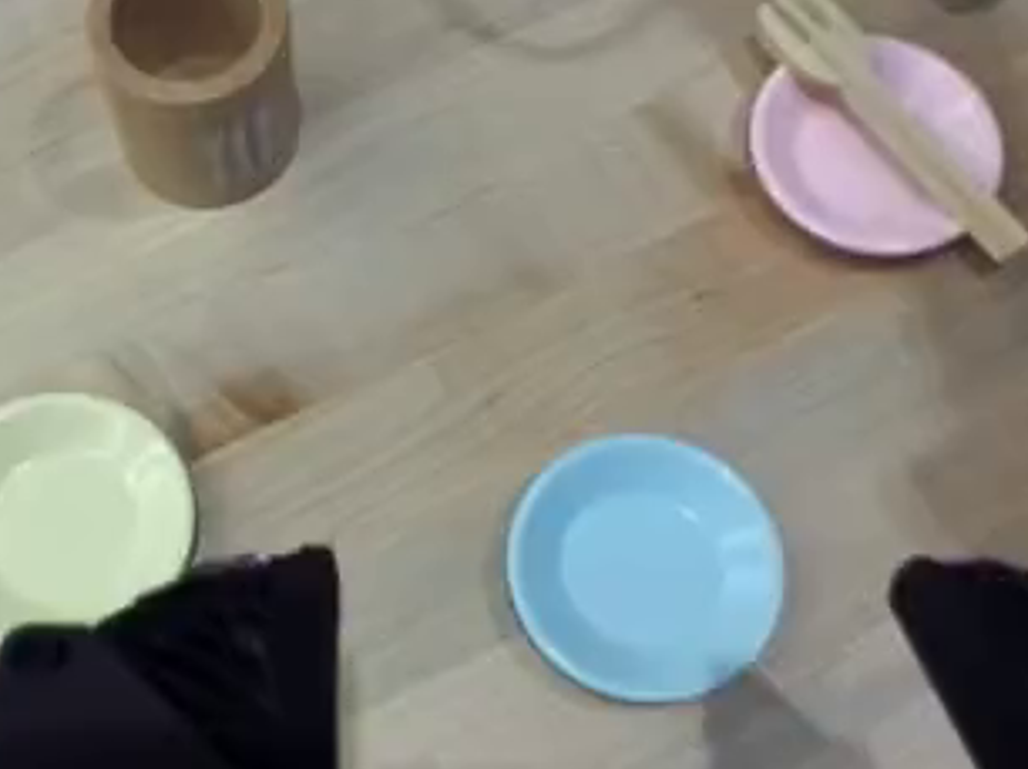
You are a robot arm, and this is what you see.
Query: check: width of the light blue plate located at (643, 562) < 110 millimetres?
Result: Yes.
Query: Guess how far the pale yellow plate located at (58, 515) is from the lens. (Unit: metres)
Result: ~0.363 metres.
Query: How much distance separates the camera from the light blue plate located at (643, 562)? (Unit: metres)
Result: ~0.358 metres.
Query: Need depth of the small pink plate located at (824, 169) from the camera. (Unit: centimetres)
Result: ~39.5 centimetres.
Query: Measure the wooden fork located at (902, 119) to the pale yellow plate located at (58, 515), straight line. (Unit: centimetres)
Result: ~29.0 centimetres.
